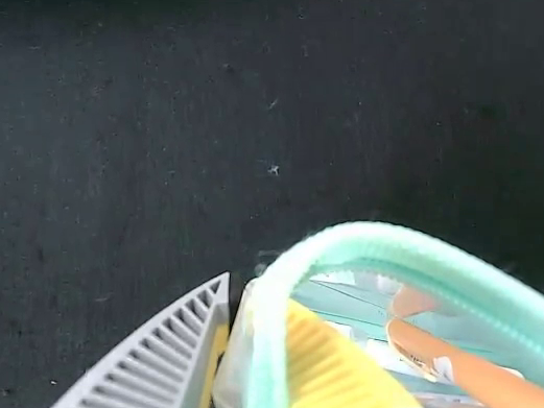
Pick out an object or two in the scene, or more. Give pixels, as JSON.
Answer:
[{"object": "orange-barrelled pen", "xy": [511, 390]}]

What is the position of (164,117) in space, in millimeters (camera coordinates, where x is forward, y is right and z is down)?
(177, -40, -32)

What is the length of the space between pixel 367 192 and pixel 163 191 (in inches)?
3.07

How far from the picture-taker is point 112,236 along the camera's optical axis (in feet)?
0.596

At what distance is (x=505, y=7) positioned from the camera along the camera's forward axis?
0.580 ft

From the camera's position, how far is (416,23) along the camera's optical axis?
17.6 centimetres

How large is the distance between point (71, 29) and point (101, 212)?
6.7 centimetres

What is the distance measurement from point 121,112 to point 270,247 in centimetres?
7.6

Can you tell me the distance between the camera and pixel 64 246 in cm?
18.2

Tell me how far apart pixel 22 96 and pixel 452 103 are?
16.0 centimetres

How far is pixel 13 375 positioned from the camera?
0.617ft

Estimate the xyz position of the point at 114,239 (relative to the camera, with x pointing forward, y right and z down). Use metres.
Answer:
(0.182, -0.061, 0.014)

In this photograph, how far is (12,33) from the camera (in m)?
0.173

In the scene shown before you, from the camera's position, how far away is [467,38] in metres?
0.178

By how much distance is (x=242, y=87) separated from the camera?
17.6 cm
